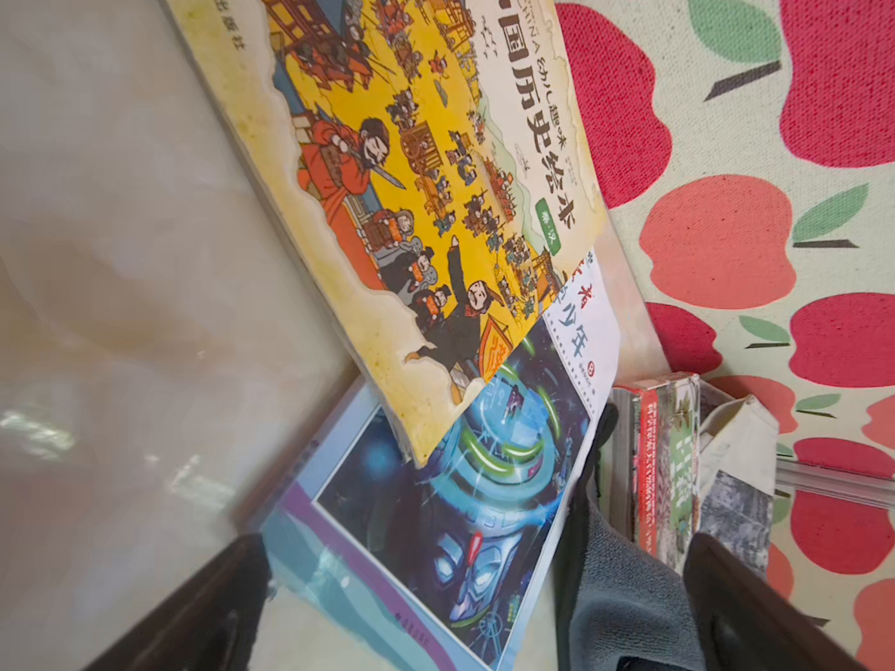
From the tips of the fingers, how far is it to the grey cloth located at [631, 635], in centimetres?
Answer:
26.6 centimetres
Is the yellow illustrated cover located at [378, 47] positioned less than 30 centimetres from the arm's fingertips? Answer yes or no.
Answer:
yes
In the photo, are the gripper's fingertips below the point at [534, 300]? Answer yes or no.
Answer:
yes
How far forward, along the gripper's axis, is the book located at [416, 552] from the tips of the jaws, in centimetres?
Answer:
5.6 centimetres
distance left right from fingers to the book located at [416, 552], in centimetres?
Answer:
left: 2.5 centimetres
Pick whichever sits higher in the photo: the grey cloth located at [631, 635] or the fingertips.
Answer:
the fingertips
